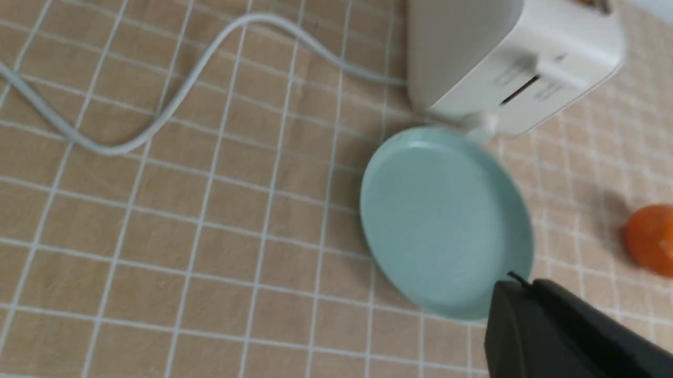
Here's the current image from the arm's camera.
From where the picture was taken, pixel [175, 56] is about 39 cm away.
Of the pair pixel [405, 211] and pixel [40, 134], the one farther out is pixel [405, 211].
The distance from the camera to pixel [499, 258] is 45 cm.
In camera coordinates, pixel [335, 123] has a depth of 44 cm.
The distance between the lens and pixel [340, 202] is 41 cm.
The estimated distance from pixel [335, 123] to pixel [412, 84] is 9 cm.
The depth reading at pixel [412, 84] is 46 cm.
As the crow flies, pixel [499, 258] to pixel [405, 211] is 10 cm.
